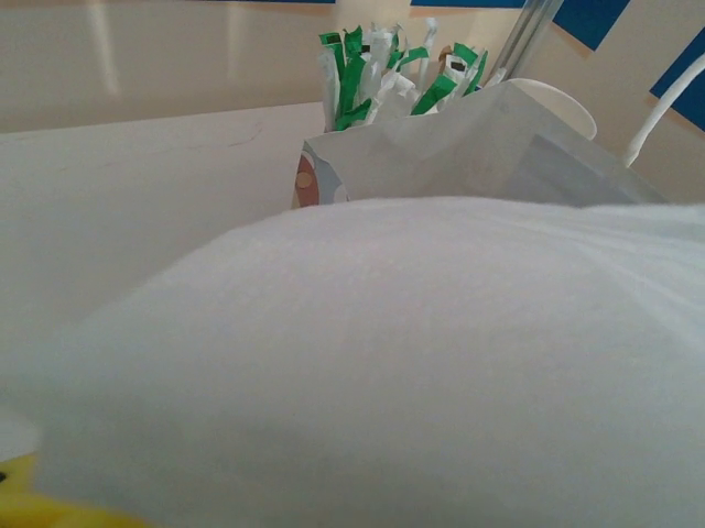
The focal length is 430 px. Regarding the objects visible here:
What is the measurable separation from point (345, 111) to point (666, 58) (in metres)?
0.59

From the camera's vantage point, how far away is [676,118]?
2.030 feet

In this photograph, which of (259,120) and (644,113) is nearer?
(259,120)

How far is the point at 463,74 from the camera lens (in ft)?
0.93

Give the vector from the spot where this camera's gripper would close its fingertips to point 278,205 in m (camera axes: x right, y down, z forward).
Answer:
(-0.085, -0.100, 0.390)

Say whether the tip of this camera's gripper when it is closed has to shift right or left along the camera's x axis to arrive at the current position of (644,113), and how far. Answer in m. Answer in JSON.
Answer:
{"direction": "right", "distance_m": 0.442}

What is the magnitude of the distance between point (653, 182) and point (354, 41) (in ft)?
1.96

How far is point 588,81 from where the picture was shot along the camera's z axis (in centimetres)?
70.4

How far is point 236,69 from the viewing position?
54.7cm

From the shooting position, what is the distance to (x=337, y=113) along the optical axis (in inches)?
11.53

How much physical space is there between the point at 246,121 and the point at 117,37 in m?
0.16

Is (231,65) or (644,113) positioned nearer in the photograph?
(231,65)

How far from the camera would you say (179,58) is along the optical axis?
0.50 m

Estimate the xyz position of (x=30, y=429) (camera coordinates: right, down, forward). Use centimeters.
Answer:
(-22.2, 11.5, 29.5)

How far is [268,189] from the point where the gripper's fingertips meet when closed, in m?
0.43

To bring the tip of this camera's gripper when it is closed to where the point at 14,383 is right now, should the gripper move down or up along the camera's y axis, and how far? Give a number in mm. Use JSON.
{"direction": "down", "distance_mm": 52}

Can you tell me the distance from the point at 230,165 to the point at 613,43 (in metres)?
0.61

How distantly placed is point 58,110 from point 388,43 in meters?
0.40

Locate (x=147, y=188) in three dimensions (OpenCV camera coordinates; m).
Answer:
(-0.215, -0.078, 0.450)

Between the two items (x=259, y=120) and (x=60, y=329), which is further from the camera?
(x=259, y=120)

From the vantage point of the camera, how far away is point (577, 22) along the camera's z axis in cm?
69.6

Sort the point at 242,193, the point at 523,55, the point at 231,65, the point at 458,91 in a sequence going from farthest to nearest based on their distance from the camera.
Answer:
the point at 523,55 > the point at 231,65 > the point at 242,193 > the point at 458,91

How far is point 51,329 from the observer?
1.112 feet

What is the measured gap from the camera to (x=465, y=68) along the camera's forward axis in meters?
0.28

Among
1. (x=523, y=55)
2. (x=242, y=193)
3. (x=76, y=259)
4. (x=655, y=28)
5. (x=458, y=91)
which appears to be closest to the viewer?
(x=458, y=91)

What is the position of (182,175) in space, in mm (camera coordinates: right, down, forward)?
(-188, -97, 474)

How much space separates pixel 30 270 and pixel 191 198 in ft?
0.52
